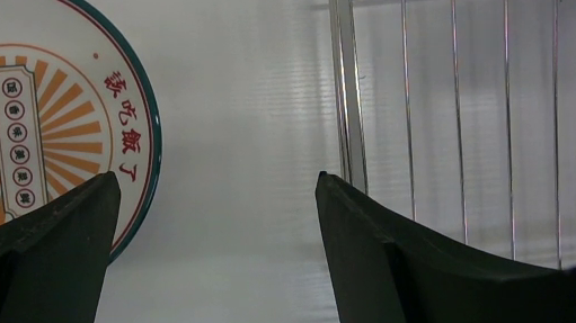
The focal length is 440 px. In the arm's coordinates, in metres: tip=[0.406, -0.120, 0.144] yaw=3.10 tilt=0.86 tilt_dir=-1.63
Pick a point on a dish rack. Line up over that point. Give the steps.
Dish rack: at (462, 74)
Where the gripper would land: (218, 156)
Error right in the image ≈ 0.157 m
Error up in the image ≈ 0.052 m
Image right, in the arm's axes = (cos(yaw), sin(yaw)) = (cos(3.10), sin(3.10)) = (-0.999, 0.042)
Image up, in the arm's axes = (-sin(yaw), cos(yaw)) = (-0.042, -0.999)
Move = error right × image right + error up × image up = 0.157 × (-0.999, 0.042) + 0.052 × (-0.042, -0.999) = (-0.159, -0.045) m
Target = tip + move = (0.406, -0.120) + (-0.159, -0.045) = (0.247, -0.165) m
Distance to move = √((-0.159)² + (-0.045)²) = 0.165 m
Lined up before moving (within 0.02 m)? 0.165 ≥ 0.02, so no
